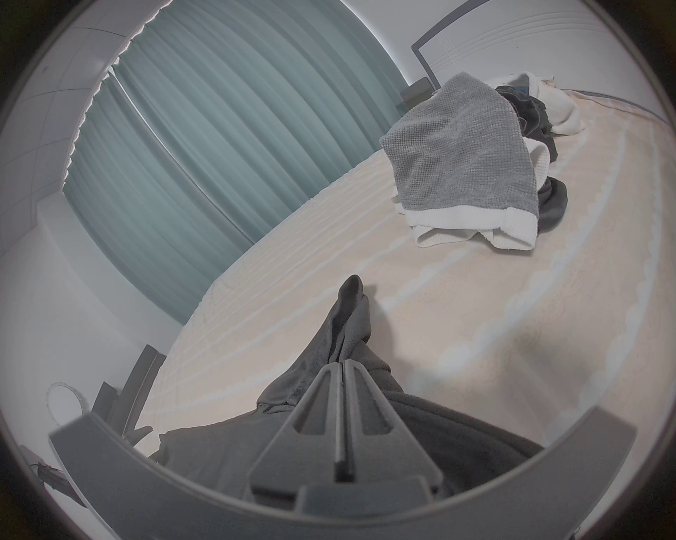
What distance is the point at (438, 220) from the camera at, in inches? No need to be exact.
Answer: approx. 7 inches
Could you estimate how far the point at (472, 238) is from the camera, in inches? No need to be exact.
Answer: approx. 6 inches
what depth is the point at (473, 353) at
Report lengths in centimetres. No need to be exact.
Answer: approx. 9 centimetres
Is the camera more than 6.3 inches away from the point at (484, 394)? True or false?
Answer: false
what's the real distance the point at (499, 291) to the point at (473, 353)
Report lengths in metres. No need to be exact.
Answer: approx. 0.05 metres
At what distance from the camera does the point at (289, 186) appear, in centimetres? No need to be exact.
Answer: approx. 124 centimetres
